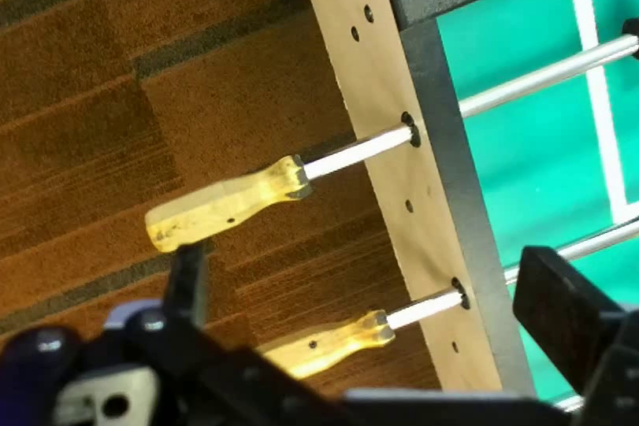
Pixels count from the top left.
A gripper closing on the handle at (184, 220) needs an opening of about 3 cm.
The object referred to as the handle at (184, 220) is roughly 12 cm long.
